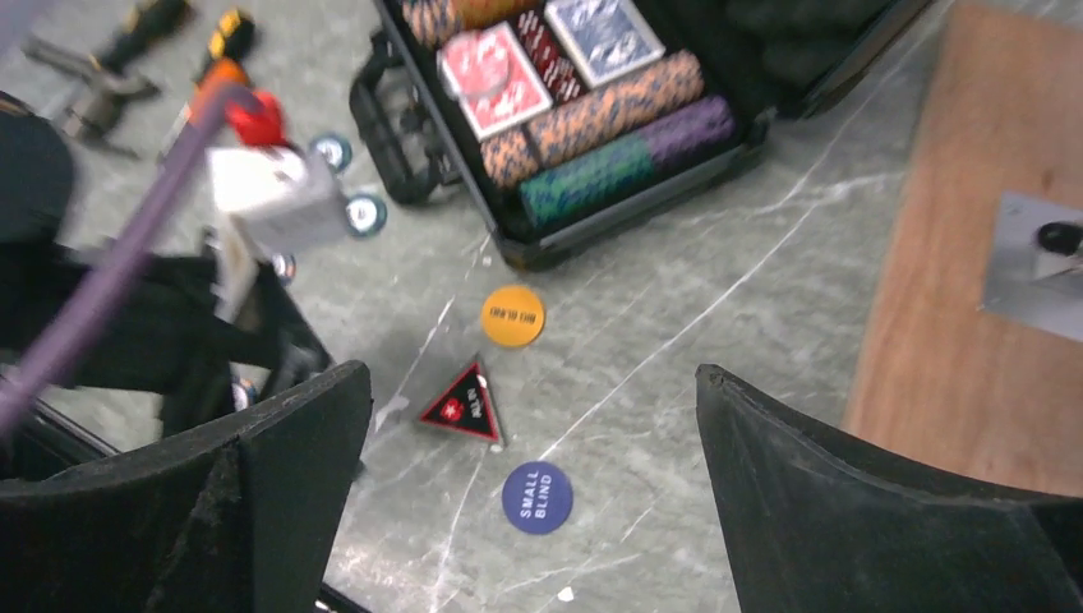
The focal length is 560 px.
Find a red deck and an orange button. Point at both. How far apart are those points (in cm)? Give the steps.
Red deck: pixel (492, 77), depth ≈ 44.4 cm
Orange button: pixel (511, 316), depth ≈ 41.8 cm
Offset in the image plane ≈ 19.2 cm
Depth offset = 44.4 − 41.8 = 2.6 cm
Distance = √(offset in the image plane² + depth offset²) = √(19.2² + 2.6²) = 19.4 cm
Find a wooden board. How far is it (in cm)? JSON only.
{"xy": [958, 282], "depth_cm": 39.6}
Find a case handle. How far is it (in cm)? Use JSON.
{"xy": [385, 121], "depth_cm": 45.1}
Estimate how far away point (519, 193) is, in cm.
42.1
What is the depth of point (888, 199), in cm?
43.0
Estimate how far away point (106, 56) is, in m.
0.490
